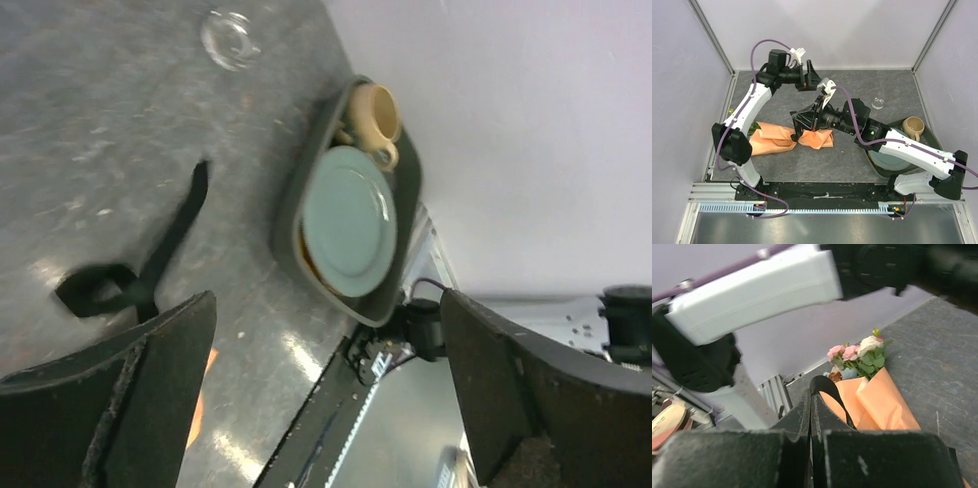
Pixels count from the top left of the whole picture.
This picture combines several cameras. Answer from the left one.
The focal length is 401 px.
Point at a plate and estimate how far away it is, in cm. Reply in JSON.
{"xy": [351, 218], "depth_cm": 60.7}
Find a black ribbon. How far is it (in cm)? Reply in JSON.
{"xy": [176, 226], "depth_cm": 42.0}
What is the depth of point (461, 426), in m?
0.956
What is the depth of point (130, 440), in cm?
8.5
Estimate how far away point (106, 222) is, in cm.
36.6
